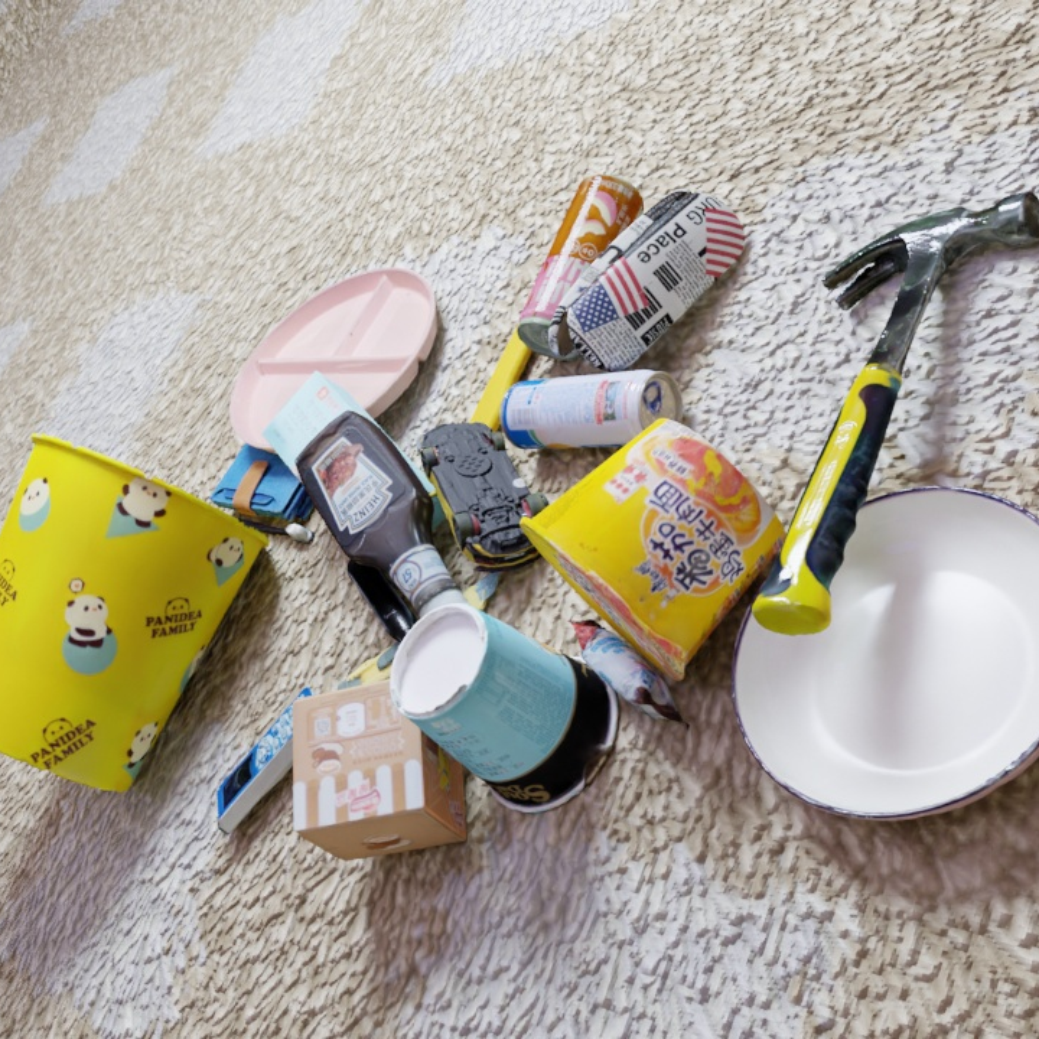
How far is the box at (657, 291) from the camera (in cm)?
98.1
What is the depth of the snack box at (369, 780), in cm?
88.9
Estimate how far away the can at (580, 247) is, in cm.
106.3
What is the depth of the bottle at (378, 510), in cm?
100.7
